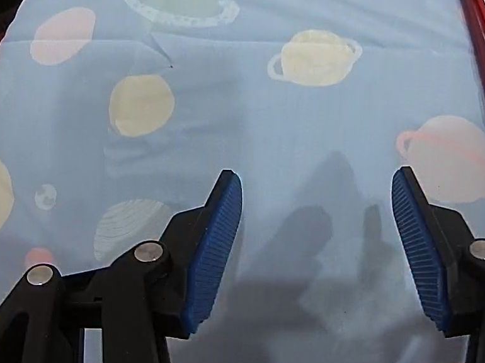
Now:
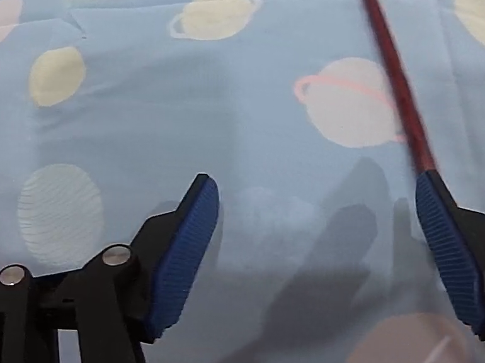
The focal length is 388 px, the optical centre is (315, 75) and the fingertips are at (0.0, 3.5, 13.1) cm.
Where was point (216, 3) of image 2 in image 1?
[315, 46]
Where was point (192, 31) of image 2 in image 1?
[292, 74]
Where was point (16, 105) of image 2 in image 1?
[92, 130]
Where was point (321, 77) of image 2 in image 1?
[422, 133]
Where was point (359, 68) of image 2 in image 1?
[457, 127]
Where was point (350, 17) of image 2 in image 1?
[446, 74]
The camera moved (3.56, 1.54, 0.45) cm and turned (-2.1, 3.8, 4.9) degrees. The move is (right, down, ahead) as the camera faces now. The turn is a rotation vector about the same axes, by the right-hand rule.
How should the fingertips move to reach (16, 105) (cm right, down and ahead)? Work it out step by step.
Same point in image 1: (92, 130)
Lens distortion: too large to triangulate
Depth ≈ 15.7 cm
Right of the camera ≈ -15.5 cm
Down from the camera ≈ 1.6 cm
Offset = (right, down, depth) - fingertips = (-15.5, 1.6, 15.7) - (0.0, 3.5, 13.1) = (-15.5, -1.9, 2.6) cm
Would the fingertips close on that exact spot? no
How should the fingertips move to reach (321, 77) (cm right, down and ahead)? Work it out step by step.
Same point in image 1: (422, 133)
Lens distortion: small
Corrected for the turn = (422, 133) rotated by (2.1, -3.8, -4.9) degrees = (398, 110)
Parallax in x = 398 - 321 = 77 px
Pixels from centre = 398 - 315 = 83 px
Depth = (focal length · move right - pixels from centre · move ahead) / parallax = (388 · 3.56 - 83 · 0.45) / 77 = (1381.28 - 37.35) / 77 = 1343.93 / 77 = 17.5 cm
Right of the camera = (x - centre x) · depth / focal length = (321 - 315) · 17.5 / 388 = 0.3 cm
Down from the camera = (y - centre y) · depth / focal length = (77 - 75) · 17.5 / 388 = 0.1 cm
Offset = (right, down, depth) - fingertips = (0.3, 0.1, 17.5) - (0.0, 3.5, 13.1) = (0.3, -3.4, 4.4) cm
Would the fingertips close on that exact spot? no
